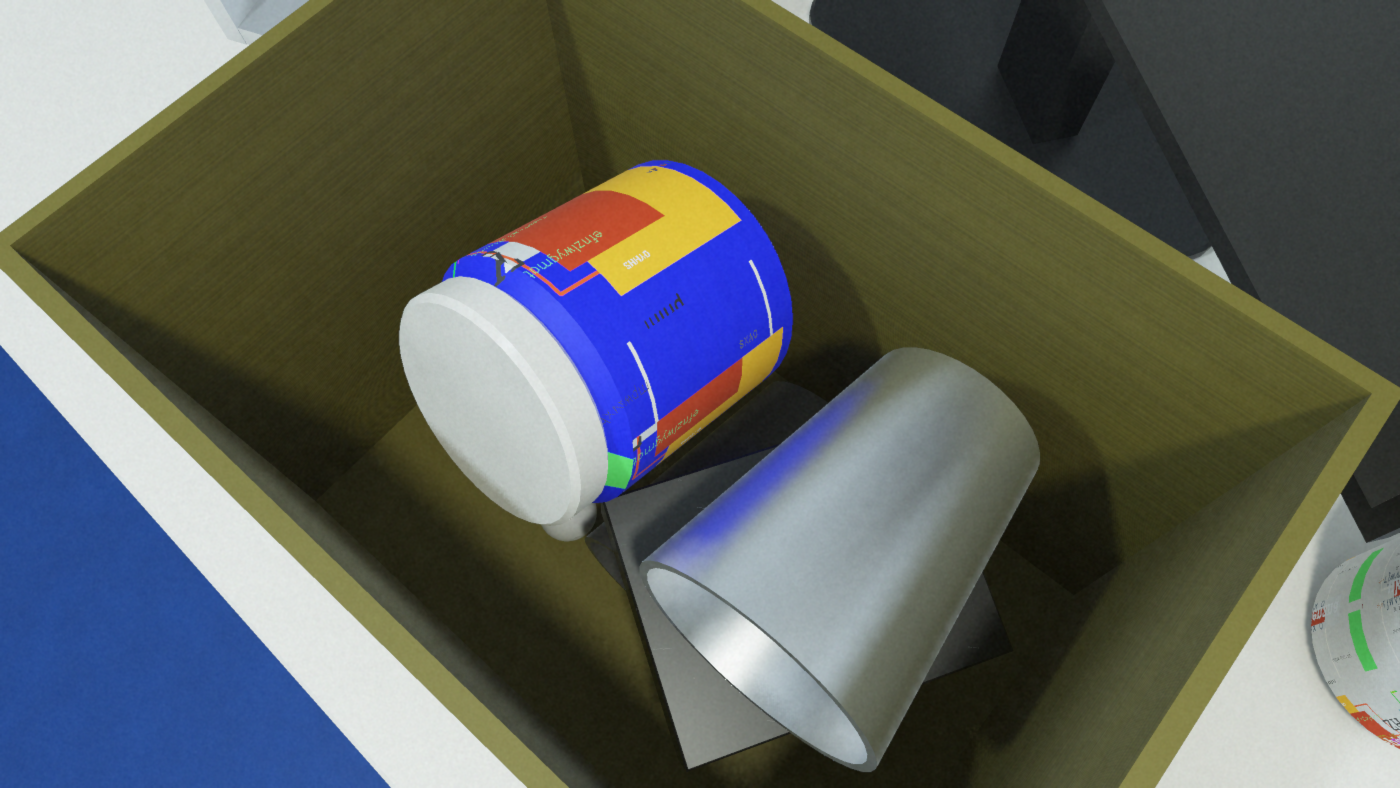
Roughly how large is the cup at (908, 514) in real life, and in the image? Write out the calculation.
Physical span ~ 12.1 cm
Edge pixels: (735, 688), (1016, 407)
Span in pixels = sqrt((1016 - 735)**2 + (688 - 407)**2) = 397 px
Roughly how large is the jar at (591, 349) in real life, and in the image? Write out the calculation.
Physical span ~ 12.6 cm
Edge pixels: (434, 433), (776, 252)
Span in pixels = sqrt((776 - 434)**2 + (433 - 252)**2) = 387 px
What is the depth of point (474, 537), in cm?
45.0
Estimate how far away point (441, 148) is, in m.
0.374
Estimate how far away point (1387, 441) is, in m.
0.310
